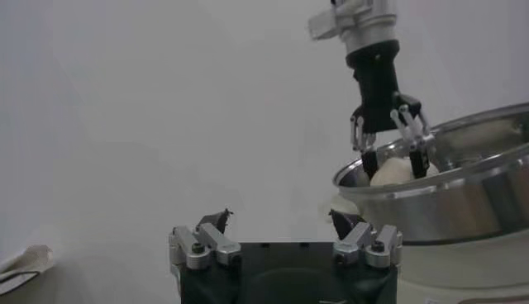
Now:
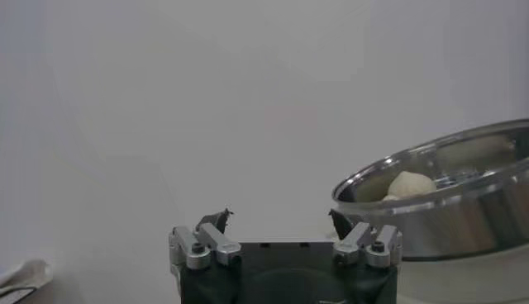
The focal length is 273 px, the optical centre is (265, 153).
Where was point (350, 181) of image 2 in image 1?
[351, 167]
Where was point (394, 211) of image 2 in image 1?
[396, 195]
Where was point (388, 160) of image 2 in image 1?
[391, 146]
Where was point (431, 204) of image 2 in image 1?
[434, 188]
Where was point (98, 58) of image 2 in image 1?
[95, 42]
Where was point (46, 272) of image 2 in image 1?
[50, 257]
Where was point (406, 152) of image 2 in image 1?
[408, 138]
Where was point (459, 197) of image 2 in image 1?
[463, 180]
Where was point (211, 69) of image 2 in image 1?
[210, 54]
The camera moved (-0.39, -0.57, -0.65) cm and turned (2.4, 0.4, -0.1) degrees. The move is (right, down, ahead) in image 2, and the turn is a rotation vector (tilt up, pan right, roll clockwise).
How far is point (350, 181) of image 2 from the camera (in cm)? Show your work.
Match in image 1: (351, 167)
Lens distortion: small
Corrected for the turn = (351, 167) rotated by (-2.4, -0.4, 0.1) degrees = (349, 179)
Parallax in y = 179 - 181 = -2 px, too small to triangulate
Depth ~ 48.5 cm
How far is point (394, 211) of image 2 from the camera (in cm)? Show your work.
Match in image 1: (396, 195)
Lens distortion: small
Corrected for the turn = (396, 195) rotated by (-2.4, -0.4, 0.1) degrees = (395, 207)
Parallax in y = 207 - 211 = -4 px, too small to triangulate
Depth ~ 29.4 cm
